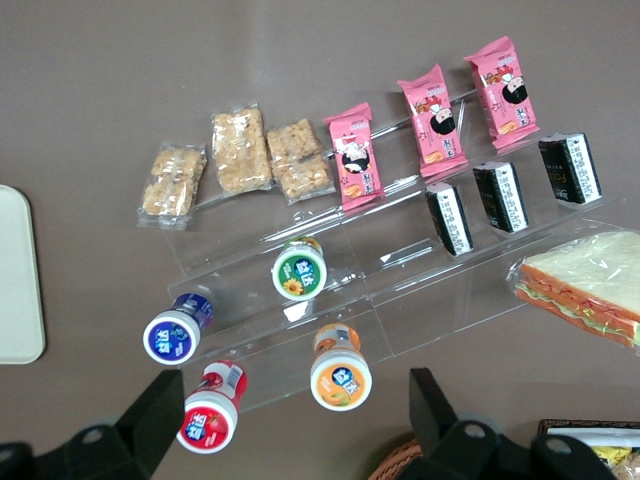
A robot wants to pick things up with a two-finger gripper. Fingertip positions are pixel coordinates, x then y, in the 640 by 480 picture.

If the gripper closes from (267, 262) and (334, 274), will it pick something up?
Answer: Yes

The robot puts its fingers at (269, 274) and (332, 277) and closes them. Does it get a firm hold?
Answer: Yes

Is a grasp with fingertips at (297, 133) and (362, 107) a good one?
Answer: No

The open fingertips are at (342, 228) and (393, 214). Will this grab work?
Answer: No

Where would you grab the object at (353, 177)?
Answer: [[328, 171], [379, 158]]

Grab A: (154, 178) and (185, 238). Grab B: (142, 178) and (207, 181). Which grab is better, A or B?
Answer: B

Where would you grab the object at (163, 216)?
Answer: [[140, 196], [202, 194]]

